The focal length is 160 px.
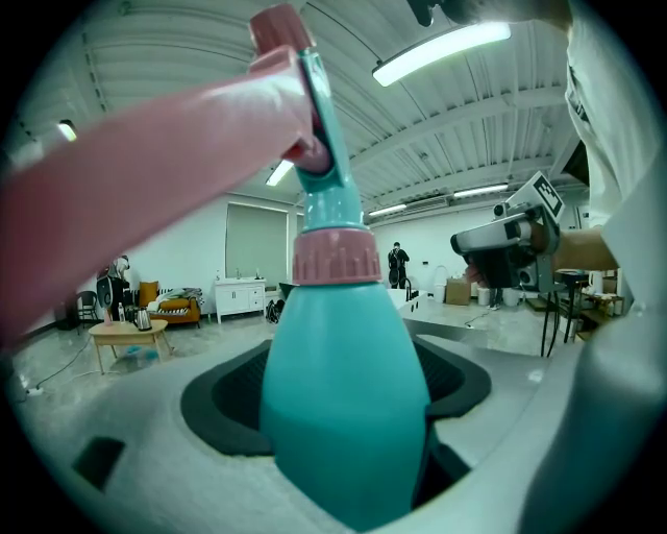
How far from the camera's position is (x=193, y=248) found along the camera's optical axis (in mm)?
2640

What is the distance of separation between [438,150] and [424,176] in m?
0.895

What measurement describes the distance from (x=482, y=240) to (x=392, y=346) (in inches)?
5.99

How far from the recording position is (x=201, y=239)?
2.766m

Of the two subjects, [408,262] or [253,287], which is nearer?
[253,287]

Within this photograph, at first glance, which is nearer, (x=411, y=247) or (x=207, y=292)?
(x=207, y=292)

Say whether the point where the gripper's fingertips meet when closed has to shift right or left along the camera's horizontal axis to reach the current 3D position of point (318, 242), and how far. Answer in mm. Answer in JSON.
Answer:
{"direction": "left", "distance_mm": 20}

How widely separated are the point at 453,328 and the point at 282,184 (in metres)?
3.839

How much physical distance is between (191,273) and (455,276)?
6337mm

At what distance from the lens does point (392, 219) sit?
5090 millimetres

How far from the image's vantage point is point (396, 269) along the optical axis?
14.240 ft

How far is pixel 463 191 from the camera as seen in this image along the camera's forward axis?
9.003ft

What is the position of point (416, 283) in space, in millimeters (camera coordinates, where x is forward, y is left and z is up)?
(4861, -2602, -591)

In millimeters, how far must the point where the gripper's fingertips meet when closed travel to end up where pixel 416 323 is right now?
775

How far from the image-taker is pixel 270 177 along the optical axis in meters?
2.403

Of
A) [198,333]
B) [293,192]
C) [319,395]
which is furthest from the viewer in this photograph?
[293,192]

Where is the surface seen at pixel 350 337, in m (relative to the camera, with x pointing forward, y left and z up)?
(0.084, -0.007, -0.041)

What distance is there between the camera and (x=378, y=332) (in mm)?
86

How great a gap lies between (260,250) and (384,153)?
3413 millimetres

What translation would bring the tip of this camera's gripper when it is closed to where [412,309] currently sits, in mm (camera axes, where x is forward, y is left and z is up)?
(1864, -1003, -543)

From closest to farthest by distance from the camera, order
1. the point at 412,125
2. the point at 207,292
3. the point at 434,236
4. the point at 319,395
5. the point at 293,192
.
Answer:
the point at 319,395, the point at 412,125, the point at 207,292, the point at 293,192, the point at 434,236

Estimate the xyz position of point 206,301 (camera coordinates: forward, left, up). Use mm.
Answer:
(2773, 2811, -790)

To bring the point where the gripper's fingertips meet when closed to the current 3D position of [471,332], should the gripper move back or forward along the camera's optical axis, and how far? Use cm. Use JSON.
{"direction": "forward", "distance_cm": 42.3}

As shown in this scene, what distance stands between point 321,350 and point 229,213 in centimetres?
424.3

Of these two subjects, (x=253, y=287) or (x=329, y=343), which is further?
(x=253, y=287)

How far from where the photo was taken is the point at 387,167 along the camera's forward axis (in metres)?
2.700

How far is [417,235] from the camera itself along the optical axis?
4770 mm
